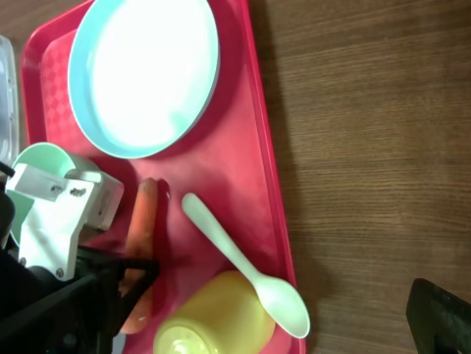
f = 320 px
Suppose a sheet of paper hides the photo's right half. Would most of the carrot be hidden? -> no
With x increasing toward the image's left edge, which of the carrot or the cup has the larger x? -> the carrot
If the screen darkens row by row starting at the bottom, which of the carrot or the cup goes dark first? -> the cup
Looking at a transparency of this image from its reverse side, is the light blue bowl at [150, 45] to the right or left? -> right
